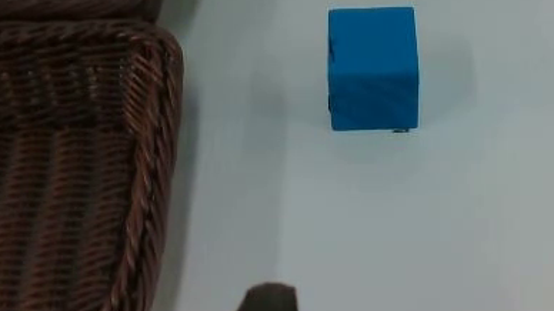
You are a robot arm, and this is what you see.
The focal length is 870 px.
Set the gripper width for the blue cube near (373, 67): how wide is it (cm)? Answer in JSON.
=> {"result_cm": 4.8}
